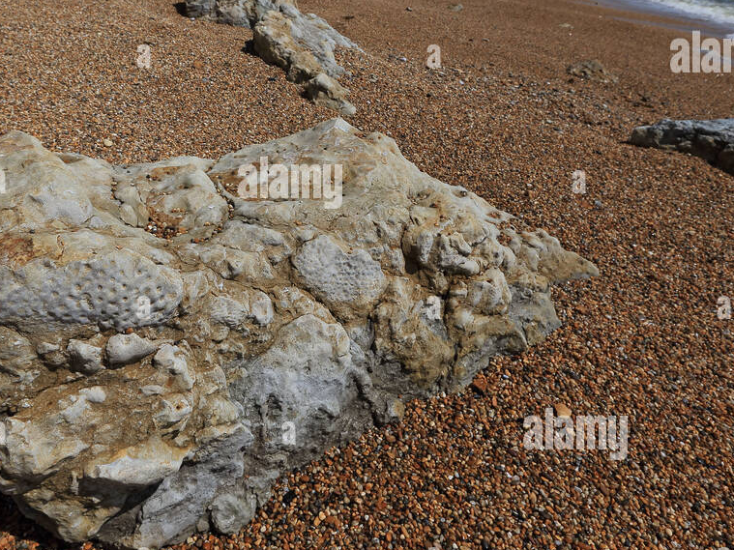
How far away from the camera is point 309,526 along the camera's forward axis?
340 cm

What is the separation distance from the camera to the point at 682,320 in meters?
5.81

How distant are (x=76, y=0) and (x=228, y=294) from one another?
9.85 metres

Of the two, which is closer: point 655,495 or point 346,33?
point 655,495

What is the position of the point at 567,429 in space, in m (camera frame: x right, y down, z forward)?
(1.52, 1.19, 4.44)

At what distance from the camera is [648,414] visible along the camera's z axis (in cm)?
474

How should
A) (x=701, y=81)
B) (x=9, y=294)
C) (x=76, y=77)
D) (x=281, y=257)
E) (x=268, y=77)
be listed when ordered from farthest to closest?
(x=701, y=81), (x=268, y=77), (x=76, y=77), (x=281, y=257), (x=9, y=294)

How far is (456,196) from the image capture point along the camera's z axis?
16.2 ft

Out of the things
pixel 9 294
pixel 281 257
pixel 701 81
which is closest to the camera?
pixel 9 294

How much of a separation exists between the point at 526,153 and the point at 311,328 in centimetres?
597

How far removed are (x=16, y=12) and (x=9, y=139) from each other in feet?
23.7

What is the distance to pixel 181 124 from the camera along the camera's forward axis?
21.8 ft

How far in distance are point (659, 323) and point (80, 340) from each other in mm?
5352

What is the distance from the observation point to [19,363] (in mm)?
2525

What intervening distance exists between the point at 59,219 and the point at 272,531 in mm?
2367

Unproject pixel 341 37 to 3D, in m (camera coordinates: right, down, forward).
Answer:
(-0.61, -5.43, 11.20)

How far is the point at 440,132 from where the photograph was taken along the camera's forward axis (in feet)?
27.3

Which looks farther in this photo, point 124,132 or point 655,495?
point 124,132

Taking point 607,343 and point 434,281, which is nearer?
point 434,281

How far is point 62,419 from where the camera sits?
2572mm

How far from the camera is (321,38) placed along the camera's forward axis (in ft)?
33.6

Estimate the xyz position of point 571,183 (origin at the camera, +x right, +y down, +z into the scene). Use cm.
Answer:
(283, -135, 771)

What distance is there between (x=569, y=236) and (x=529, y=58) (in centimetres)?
963
